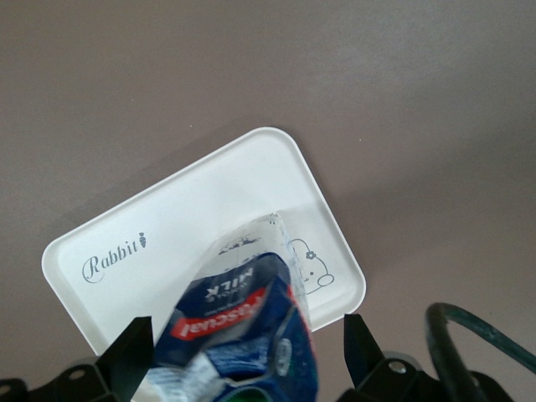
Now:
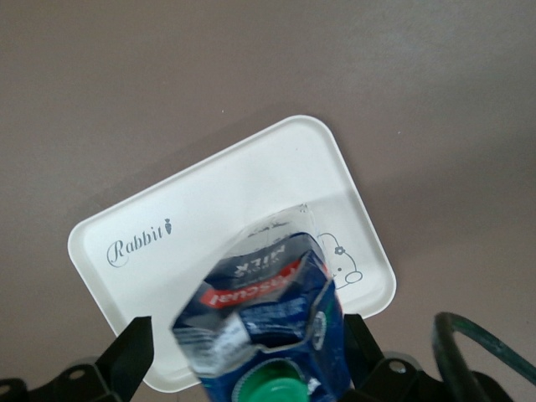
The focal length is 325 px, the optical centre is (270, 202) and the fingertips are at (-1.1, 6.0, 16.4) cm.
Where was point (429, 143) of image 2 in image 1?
[389, 149]
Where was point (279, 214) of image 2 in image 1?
[250, 226]
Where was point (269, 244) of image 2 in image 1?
[238, 265]
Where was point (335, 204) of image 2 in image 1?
[304, 211]
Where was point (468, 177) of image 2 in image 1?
[428, 179]
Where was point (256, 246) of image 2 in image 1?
[227, 266]
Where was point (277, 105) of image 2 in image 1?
[243, 118]
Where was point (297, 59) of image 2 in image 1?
[260, 73]
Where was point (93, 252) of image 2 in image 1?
[68, 269]
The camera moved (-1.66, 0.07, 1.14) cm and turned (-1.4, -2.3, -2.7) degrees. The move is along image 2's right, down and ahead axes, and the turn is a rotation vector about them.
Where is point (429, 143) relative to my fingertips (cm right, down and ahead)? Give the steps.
Match in image 1: (389, 149)
Lens distortion: small
Corrected for the turn = (389, 149) rotated by (1.4, 2.3, 2.7) degrees = (407, 146)
Parallax in x = 407 - 429 = -22 px
Pixels from centre = 407 - 270 = 137 px
Depth = (focal length * move right - pixels from centre * move ahead) / parallax = (325 * (-1.66) - 137 * 1.14) / (-22) = (-539.5 - 156.18) / (-22) = -695.68 / (-22) = 31.6 cm
Right of the camera ≈ 15.6 cm
Down from the camera ≈ -5.8 cm
Offset = (right, down, depth) - fingertips = (15.6, -5.8, 31.6) - (-1.1, 6.0, 16.4) = (16.7, -11.8, 15.2) cm
Between the fingers? no
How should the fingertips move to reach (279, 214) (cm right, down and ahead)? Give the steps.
Match in image 1: (250, 226)
Lens distortion: small
Corrected for the turn = (250, 226) rotated by (1.4, 2.3, 2.7) degrees = (262, 217)
Parallax in x = 262 - 279 = -17 px
Pixels from centre = 262 - 270 = -8 px
Depth = (focal length * move right - pixels from centre * move ahead) / parallax = (325 * (-1.66) - (-8) * 1.14) / (-17) = (-539.5 - (-9.12)) / (-17) = -530.38 / (-17) = 31.2 cm
Right of the camera = (x - centre x) * depth / focal length = (279 - 270) * 31.2 / 325 = 0.9 cm
Down from the camera = (y - centre y) * depth / focal length = (214 - 202) * 31.2 / 325 = 1.2 cm
Offset = (right, down, depth) - fingertips = (0.9, 1.2, 31.2) - (-1.1, 6.0, 16.4) = (2.0, -4.8, 14.8) cm
Between the fingers? no
